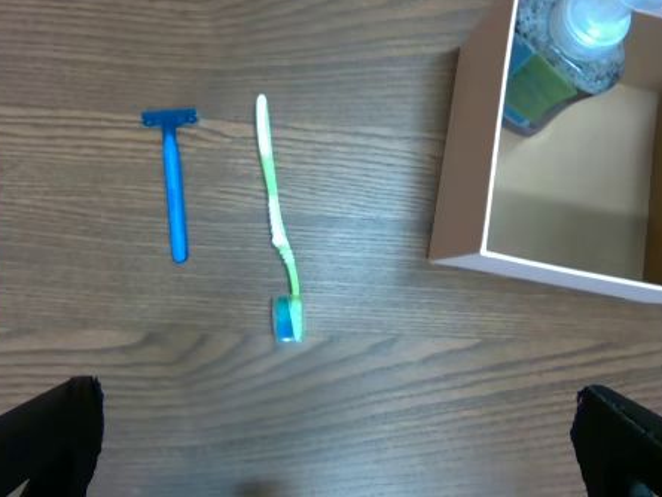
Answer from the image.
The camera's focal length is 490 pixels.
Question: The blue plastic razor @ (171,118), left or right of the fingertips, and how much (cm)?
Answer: 13 cm to the left

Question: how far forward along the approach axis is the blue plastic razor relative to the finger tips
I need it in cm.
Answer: around 29 cm

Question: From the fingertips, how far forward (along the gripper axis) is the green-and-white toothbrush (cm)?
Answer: around 22 cm

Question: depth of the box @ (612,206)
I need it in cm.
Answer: around 41 cm

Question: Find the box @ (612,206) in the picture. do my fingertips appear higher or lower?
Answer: lower

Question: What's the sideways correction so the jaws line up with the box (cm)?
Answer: 23 cm to the right

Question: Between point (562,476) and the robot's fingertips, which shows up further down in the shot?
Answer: point (562,476)

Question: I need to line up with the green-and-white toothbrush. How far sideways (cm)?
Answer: 4 cm to the left

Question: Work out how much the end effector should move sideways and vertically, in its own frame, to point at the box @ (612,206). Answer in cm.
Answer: 23 cm to the right / 9 cm down

